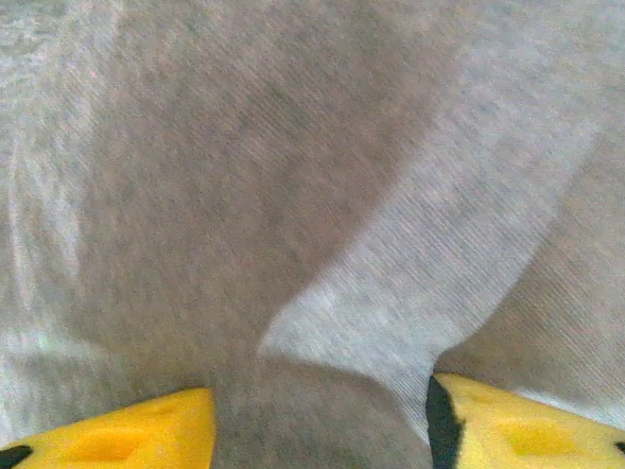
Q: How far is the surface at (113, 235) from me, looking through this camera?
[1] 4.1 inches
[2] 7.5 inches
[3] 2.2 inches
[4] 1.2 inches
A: 1
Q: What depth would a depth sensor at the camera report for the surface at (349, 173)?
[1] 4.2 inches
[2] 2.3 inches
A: 1
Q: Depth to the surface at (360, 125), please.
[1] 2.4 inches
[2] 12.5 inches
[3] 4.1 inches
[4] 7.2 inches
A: 3
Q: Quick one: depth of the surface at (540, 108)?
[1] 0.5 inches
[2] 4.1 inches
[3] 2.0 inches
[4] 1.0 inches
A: 2
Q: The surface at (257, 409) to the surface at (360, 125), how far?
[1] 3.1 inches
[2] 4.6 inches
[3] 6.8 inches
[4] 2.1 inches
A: 1
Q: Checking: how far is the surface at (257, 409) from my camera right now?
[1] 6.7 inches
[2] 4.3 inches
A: 2
